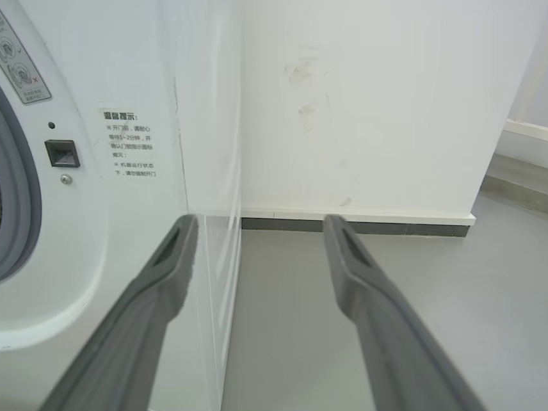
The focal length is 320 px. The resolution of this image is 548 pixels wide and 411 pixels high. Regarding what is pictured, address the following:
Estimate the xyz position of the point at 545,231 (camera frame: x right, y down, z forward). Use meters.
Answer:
(0.871, 0.083, 1.032)

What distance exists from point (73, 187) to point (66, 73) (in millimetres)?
102

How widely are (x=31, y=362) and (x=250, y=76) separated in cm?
70.5

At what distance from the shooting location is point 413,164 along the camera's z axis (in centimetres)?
88.4

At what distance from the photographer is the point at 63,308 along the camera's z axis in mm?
331

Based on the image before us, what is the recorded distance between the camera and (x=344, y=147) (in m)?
0.865

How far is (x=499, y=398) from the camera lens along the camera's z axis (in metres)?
0.565

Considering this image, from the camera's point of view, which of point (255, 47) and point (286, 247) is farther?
point (286, 247)

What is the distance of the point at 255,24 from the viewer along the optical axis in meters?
0.719

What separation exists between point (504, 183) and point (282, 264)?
37.43 inches

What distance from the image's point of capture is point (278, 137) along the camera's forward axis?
85.8 centimetres

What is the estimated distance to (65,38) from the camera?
18.3cm

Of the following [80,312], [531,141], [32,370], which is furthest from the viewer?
[531,141]

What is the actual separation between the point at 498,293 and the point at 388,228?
1.037ft

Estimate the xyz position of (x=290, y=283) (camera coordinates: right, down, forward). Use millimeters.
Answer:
(41, 199, 805)

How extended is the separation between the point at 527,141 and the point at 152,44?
162.4cm

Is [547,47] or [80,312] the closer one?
[80,312]

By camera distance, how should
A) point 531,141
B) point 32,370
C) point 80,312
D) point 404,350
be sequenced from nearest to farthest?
point 404,350, point 80,312, point 32,370, point 531,141

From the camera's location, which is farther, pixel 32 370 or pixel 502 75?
pixel 502 75

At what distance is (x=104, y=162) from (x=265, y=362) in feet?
1.742

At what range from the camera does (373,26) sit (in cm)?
72.2

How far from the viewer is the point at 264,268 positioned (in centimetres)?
85.0

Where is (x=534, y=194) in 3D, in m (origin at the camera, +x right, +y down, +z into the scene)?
(0.930, -0.038, 1.148)
